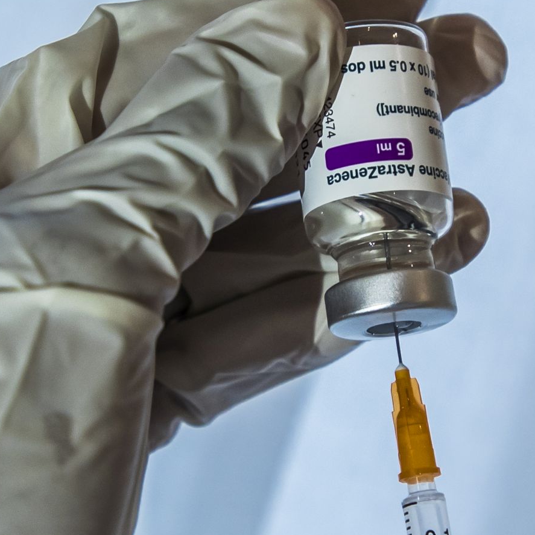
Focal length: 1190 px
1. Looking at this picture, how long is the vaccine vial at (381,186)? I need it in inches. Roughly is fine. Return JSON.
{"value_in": 2}
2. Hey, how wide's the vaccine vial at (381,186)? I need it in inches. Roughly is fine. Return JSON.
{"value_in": 1}
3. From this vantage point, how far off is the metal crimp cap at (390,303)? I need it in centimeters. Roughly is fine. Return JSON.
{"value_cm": 18}
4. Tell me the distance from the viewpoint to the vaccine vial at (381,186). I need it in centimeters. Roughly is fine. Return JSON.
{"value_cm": 17}
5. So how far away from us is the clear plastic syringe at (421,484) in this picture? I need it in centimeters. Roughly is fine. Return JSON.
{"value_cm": 18}
